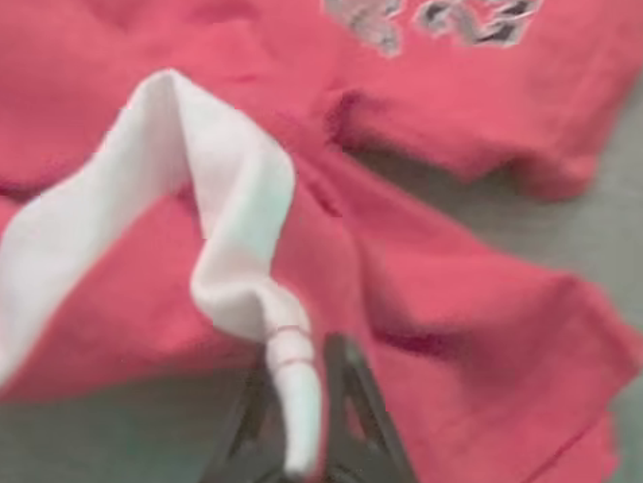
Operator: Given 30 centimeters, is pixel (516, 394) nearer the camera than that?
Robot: yes
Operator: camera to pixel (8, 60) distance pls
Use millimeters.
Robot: 150 millimeters
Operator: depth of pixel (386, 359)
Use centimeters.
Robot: 13.1 centimeters
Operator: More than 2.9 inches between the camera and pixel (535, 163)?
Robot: yes
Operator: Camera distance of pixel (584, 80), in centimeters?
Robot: 20.3 centimeters
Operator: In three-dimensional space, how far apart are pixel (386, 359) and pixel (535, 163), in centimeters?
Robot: 7.8 centimeters
